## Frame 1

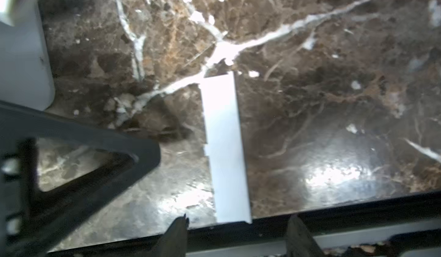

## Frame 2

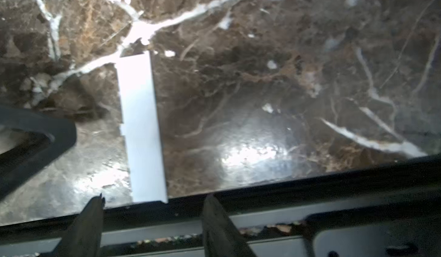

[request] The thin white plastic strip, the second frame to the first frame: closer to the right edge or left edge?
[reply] Right edge
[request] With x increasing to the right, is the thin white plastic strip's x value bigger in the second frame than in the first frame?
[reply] No
